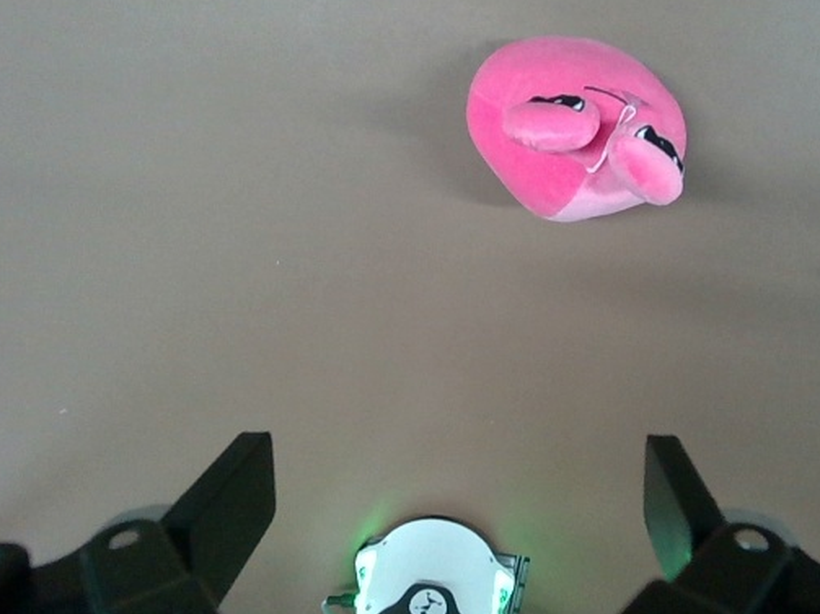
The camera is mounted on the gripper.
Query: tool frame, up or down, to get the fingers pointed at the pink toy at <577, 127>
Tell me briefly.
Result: It's up.
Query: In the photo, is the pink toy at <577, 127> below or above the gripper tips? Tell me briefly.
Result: The pink toy at <577, 127> appears above the gripper tips in the photo.
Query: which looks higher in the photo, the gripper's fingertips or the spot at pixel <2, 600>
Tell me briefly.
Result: In the photo, the gripper's fingertips appear higher than the spot at pixel <2, 600>.
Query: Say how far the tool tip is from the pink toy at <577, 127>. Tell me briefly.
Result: Distance is 267 millimetres.
